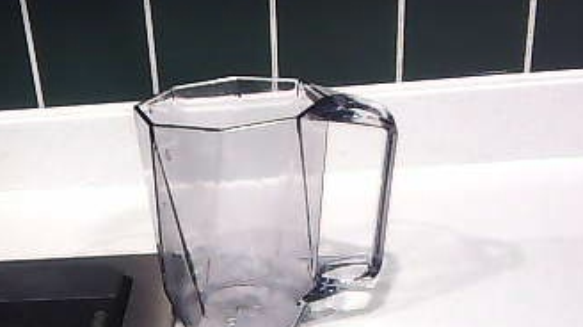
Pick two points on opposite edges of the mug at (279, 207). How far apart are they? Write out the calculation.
True span: about 10.9 cm
Opposite edges: (258, 79), (298, 321)
Apparent span = sqrt((298 - 258)^2 + (321 - 79)^2) = 245 px
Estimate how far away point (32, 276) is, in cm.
42.1
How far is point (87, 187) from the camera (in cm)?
54.2
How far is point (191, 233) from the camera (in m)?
0.33
